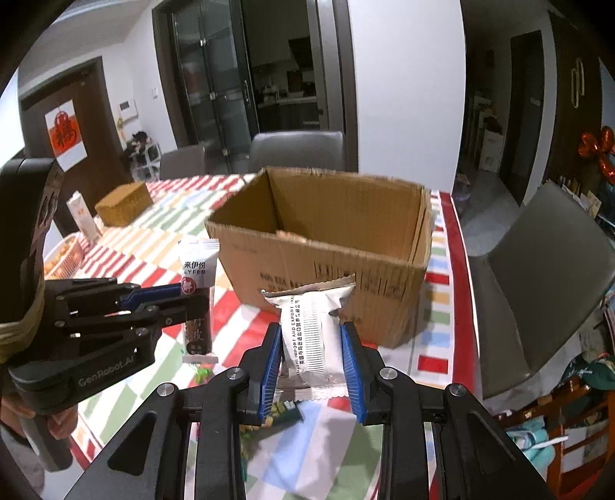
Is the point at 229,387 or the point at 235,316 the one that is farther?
the point at 235,316

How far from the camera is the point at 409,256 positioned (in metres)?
0.333

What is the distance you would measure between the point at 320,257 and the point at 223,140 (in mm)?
1908

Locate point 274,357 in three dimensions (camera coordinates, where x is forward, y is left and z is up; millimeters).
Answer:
(91, 15, -38)

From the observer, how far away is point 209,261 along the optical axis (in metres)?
0.156

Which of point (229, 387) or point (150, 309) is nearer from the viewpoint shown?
point (229, 387)

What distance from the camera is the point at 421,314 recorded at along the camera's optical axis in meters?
0.301

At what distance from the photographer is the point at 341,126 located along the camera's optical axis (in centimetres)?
128.1

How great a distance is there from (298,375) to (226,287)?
0.302 meters

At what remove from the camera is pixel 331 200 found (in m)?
0.325

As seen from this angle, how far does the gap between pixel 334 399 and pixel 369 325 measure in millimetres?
94

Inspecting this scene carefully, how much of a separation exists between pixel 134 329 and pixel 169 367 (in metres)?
0.243

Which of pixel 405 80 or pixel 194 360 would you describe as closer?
pixel 194 360

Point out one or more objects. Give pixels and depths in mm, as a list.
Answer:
- wider snack packet (311, 331): 109 mm

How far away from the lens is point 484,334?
1.612 ft

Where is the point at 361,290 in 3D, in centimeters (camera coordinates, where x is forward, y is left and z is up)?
(20.9, -4.6, -2.3)

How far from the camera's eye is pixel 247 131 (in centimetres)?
153.7

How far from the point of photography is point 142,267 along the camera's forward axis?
0.443 m
